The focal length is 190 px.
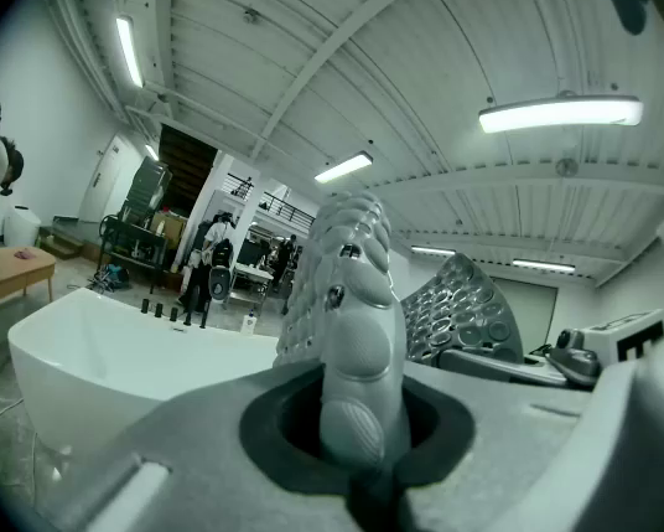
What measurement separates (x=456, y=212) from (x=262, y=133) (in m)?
3.297

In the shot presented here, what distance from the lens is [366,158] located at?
73.48 inches

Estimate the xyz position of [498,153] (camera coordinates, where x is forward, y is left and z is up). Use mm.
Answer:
(1250, -1616, 1130)

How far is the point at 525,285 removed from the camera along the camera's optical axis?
10.797 ft

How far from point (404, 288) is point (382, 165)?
438.8 cm

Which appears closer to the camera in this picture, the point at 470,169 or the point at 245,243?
the point at 470,169

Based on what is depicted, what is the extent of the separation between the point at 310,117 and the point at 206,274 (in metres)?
2.459

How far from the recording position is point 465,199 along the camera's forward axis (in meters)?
2.198

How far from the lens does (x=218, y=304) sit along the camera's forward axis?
10.450ft

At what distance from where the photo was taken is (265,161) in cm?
324.2

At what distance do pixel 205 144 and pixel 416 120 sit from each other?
3.772m

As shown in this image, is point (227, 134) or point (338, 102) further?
point (227, 134)

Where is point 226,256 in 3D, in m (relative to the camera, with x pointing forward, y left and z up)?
(2.442, 1.466, 0.133)

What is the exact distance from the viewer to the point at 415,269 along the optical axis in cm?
578.6

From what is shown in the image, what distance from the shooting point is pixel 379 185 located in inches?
113.45

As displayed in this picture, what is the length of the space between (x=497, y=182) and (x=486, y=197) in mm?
560

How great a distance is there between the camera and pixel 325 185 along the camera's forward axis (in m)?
3.603

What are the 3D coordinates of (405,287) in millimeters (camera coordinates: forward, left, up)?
(5782, -2398, -698)

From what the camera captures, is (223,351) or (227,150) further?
(227,150)

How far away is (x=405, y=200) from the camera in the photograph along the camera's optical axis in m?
2.989

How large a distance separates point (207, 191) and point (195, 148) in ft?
3.248

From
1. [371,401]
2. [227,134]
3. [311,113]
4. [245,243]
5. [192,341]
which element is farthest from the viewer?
[245,243]

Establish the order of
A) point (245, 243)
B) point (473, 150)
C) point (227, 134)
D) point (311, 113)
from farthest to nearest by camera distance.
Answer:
1. point (245, 243)
2. point (227, 134)
3. point (311, 113)
4. point (473, 150)
